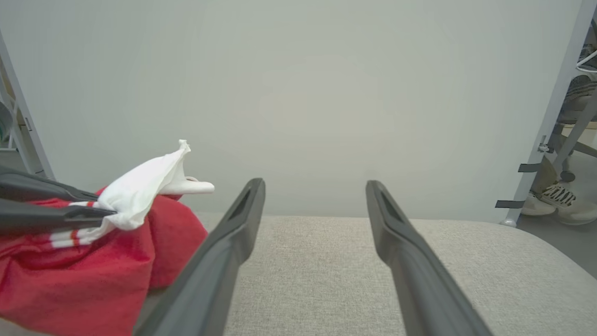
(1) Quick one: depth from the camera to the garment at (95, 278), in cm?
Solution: 16.7 centimetres.
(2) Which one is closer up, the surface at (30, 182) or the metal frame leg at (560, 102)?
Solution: The surface at (30, 182).
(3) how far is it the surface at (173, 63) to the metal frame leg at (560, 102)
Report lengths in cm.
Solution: 79.3 centimetres.
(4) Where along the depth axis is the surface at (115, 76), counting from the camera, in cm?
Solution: 55.1 centimetres.
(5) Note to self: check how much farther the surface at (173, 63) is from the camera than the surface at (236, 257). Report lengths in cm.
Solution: 44.3 centimetres.
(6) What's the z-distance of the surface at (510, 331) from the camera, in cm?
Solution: 21.9 centimetres.
